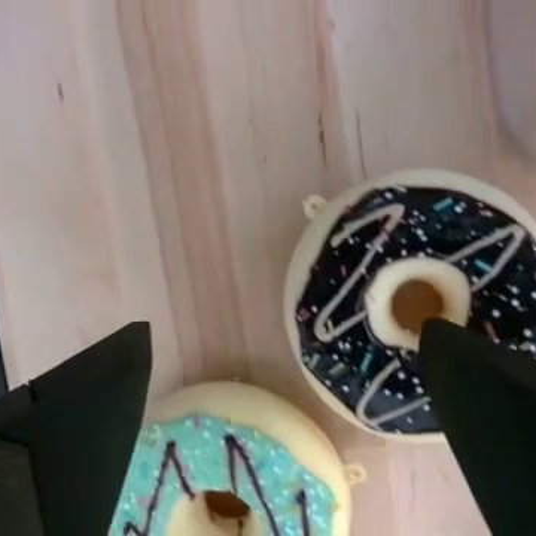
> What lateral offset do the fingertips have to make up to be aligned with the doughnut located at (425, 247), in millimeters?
Right by 38 millimeters.
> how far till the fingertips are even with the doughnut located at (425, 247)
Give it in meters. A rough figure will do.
About 0.03 meters.
